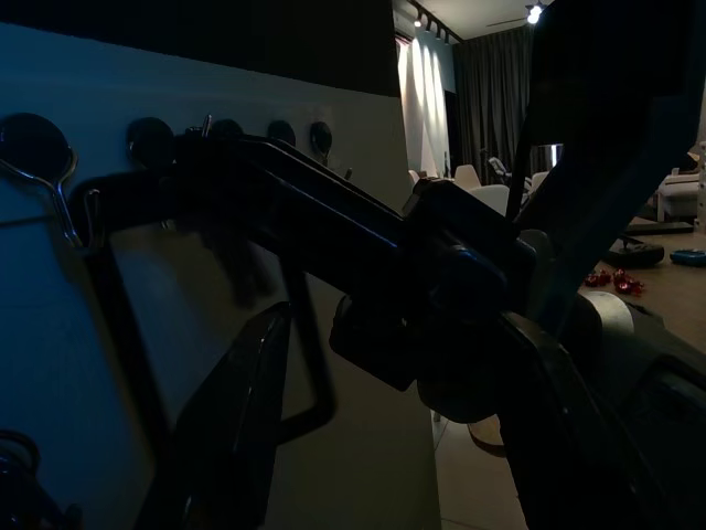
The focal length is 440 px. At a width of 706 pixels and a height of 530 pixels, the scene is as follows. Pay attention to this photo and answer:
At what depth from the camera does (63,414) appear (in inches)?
5.17

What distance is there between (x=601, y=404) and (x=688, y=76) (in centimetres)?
8.3

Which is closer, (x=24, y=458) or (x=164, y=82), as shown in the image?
(x=24, y=458)

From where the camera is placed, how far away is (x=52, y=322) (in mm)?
128

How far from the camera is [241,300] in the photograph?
198 mm

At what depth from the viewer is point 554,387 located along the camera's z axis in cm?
7.5

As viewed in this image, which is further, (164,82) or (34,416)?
(164,82)

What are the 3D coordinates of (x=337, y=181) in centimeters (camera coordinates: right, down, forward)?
(-0.4, -2.2, 11.3)

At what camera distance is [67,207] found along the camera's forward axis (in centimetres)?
12.9

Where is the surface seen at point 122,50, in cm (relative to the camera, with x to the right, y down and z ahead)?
(-7.7, -7.3, 14.7)

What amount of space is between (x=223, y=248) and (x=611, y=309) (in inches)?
5.83

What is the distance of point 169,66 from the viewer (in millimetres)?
164

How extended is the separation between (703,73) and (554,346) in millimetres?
77

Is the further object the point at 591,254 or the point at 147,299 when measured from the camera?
the point at 147,299

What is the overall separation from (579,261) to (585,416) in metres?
0.053

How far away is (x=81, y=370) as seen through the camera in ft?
0.446

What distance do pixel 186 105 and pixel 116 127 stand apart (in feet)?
0.116

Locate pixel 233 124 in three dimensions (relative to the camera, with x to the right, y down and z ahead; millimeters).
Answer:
(-52, -63, 193)

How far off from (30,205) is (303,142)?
0.148 metres

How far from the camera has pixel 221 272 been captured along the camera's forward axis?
18.8 cm

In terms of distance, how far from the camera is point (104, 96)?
14.0 cm
